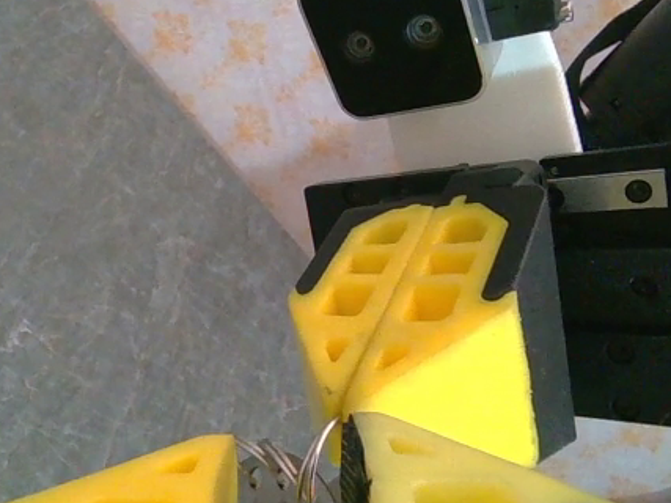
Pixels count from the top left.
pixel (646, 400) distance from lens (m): 0.16
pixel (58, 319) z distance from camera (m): 0.41
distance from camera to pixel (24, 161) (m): 0.46
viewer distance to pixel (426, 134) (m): 0.18
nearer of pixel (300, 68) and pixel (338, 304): pixel (338, 304)
